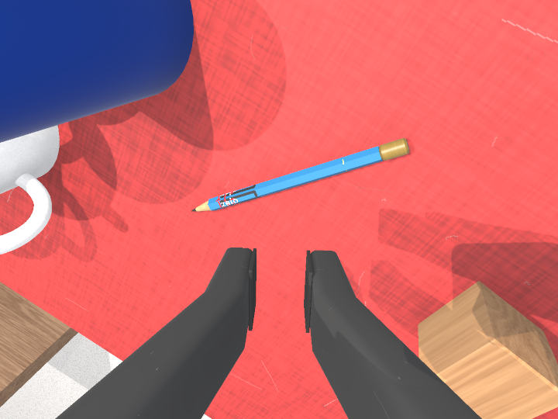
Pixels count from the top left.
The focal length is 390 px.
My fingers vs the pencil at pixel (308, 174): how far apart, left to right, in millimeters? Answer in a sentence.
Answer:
In the left-right direction, the pencil at pixel (308, 174) is displaced from the claw by 14 millimeters right.
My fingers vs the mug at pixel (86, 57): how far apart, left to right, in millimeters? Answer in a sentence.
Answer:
In the left-right direction, the mug at pixel (86, 57) is displaced from the claw by 69 millimeters left.
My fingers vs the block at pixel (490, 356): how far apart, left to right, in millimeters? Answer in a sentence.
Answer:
In the left-right direction, the block at pixel (490, 356) is displaced from the claw by 97 millimeters right.
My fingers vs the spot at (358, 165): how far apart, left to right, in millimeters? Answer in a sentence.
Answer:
In the left-right direction, the spot at (358, 165) is displaced from the claw by 39 millimeters right.
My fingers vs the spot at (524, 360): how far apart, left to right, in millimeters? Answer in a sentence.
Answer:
In the left-right direction, the spot at (524, 360) is displaced from the claw by 111 millimeters right.
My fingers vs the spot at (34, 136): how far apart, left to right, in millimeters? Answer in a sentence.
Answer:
In the left-right direction, the spot at (34, 136) is displaced from the claw by 154 millimeters left.
